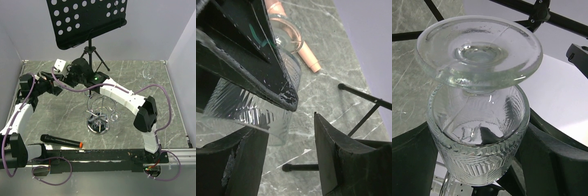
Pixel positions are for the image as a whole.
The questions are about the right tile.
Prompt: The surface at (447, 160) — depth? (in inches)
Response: About 4.5 inches.

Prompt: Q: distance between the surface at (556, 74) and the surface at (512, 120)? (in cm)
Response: About 90.4 centimetres.

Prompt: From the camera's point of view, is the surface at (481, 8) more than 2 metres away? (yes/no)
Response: No.

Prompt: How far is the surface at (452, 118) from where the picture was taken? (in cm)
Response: About 10.3 centimetres.

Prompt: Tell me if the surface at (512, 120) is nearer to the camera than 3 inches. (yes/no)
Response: No.

